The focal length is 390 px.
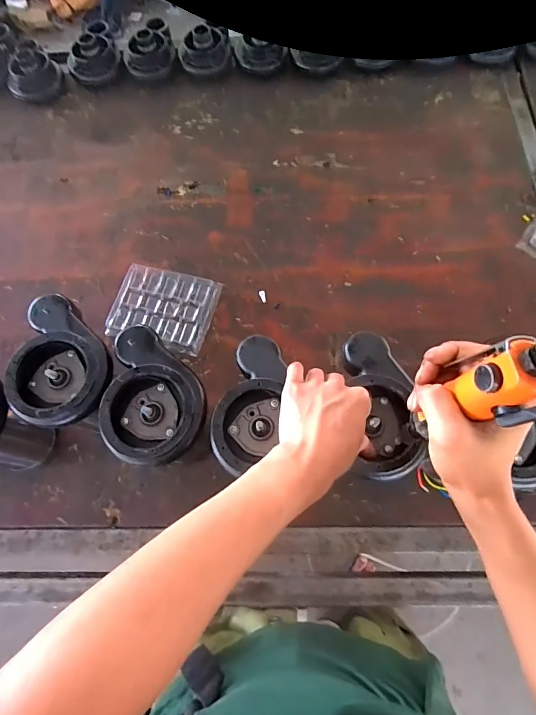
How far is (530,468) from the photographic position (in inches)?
16.12

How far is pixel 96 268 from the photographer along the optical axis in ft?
2.472

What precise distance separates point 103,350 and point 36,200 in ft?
1.808

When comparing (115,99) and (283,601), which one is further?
(115,99)

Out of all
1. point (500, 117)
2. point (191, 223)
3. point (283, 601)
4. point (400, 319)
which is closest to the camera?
point (283, 601)

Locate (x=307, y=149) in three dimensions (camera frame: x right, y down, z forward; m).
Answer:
(0.084, -0.443, 0.838)

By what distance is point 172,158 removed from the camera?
85.8 cm

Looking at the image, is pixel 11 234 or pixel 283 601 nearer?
pixel 283 601

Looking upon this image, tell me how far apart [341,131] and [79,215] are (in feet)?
1.942

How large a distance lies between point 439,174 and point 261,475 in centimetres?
76.8

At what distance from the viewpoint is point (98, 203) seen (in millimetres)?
820

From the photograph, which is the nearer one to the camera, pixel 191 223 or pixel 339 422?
pixel 339 422

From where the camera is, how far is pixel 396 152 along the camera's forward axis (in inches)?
32.43

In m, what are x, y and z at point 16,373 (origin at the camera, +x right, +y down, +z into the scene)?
(-0.307, 0.020, 0.479)

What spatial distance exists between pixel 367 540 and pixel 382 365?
0.274m

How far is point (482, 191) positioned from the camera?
0.793 meters

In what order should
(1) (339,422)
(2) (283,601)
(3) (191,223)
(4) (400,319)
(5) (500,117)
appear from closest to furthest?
(1) (339,422) < (2) (283,601) < (4) (400,319) < (3) (191,223) < (5) (500,117)

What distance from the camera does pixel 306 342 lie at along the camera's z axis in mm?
675

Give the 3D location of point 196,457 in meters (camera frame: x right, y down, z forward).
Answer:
(-0.112, 0.157, 0.616)

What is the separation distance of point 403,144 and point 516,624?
0.849 m

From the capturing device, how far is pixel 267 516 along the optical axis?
0.289 m

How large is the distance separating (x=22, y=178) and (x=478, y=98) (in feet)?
3.334

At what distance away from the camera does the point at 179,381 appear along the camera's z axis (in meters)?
0.460
